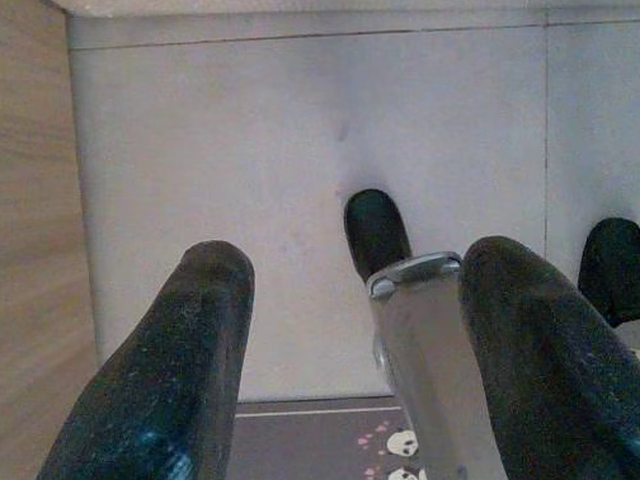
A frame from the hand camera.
In camera coordinates, the spot at pixel (409, 180) has a depth of 614mm.
Between the spot at pixel (175, 197) and the spot at pixel (180, 271), the distance is 566mm.
The distance between the lens and the spot at pixel (382, 245) is 605mm.
